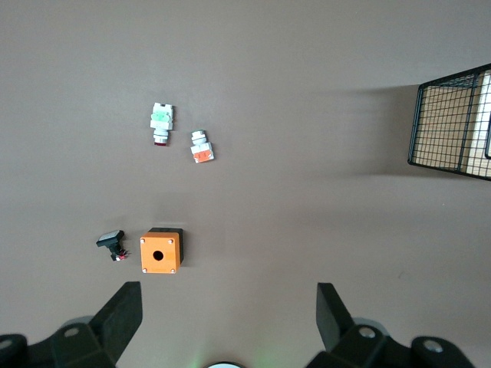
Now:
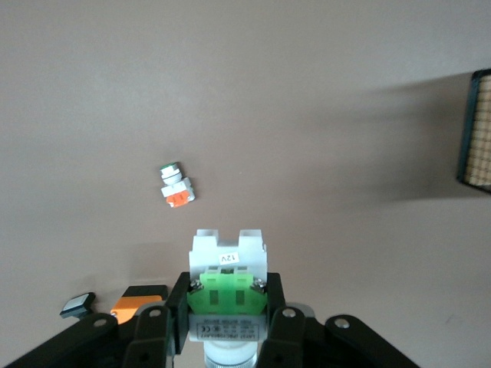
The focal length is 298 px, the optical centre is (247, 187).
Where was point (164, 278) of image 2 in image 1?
[181, 223]
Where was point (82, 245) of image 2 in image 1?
[121, 190]
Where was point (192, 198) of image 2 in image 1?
[212, 157]
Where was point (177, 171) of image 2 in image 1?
[203, 135]
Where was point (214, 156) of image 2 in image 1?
[232, 128]
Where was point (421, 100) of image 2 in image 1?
[383, 101]
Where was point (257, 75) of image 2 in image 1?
[269, 72]
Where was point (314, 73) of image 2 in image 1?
[309, 75]
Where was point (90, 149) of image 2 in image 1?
[140, 114]
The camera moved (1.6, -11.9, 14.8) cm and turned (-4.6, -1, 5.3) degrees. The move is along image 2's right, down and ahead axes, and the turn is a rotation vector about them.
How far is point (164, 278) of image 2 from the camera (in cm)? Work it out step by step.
Same point in image 1: (181, 223)
Lens distortion: small
Corrected for the turn = (181, 223) rotated by (4.6, 1, -5.3) degrees = (189, 204)
Disparity in y = 204 - 278 = -74 px
Pixels from centre = 204 - 187 = 17 px
Depth = (focal length × move down - pixels from centre × move ahead) / disparity = (298 × (-11.9) - 17 × 14.8) / (-74) = (-3546.2 - 251.6) / (-74) = -3797.8 / (-74) = 51.3 cm
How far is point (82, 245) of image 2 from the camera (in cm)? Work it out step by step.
Same point in image 1: (121, 190)
Lens distortion: small
Corrected for the turn = (121, 190) rotated by (4.6, 1, -5.3) degrees = (127, 177)
Disparity in y = 177 - 245 = -68 px
Pixels from centre = 177 - 187 = -10 px
Depth = (focal length × move down - pixels from centre × move ahead) / disparity = (298 × (-11.9) - (-10) × 14.8) / (-68) = (-3546.2 - (-148)) / (-68) = -3398.2 / (-68) = 50.0 cm
